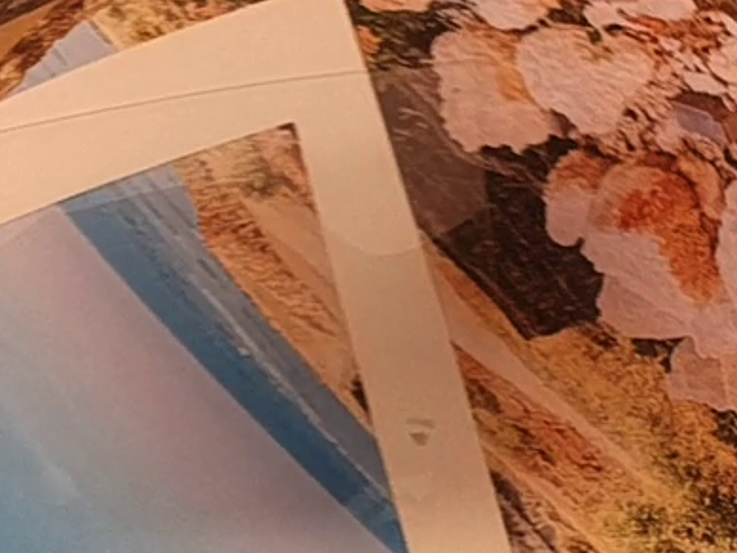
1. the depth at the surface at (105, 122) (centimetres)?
About 19.8 cm
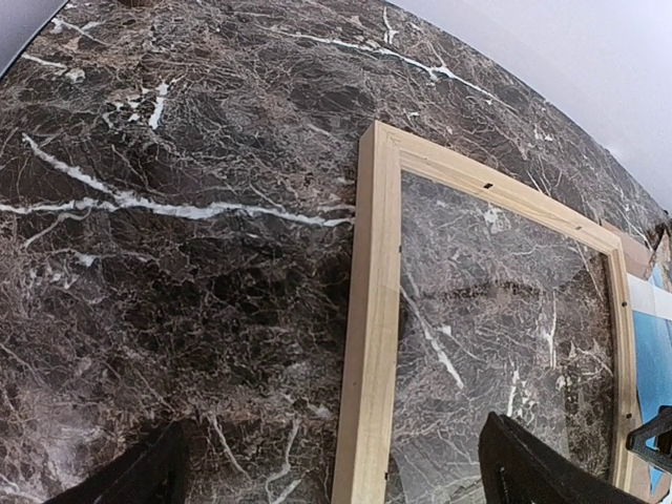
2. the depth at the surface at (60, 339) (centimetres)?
About 14.4 cm
